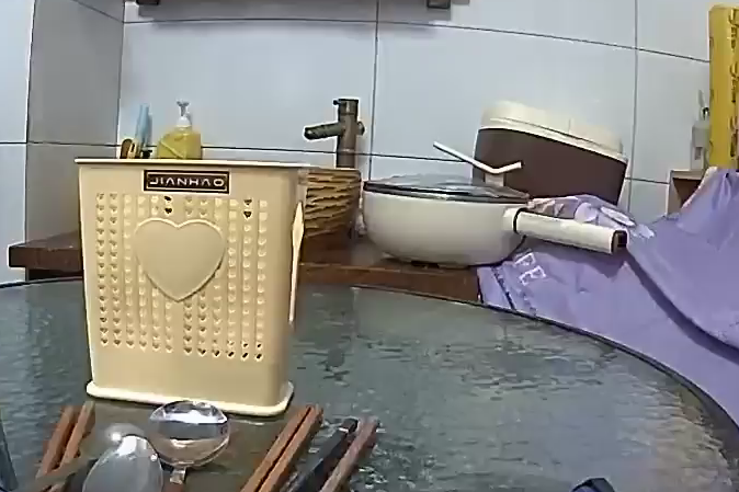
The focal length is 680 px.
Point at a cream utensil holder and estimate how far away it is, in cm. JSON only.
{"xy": [188, 247], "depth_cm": 40.4}
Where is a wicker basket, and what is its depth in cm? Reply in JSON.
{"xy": [333, 192], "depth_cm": 113.2}
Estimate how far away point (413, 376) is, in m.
0.515
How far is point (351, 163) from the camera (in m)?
1.388
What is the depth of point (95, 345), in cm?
43.1
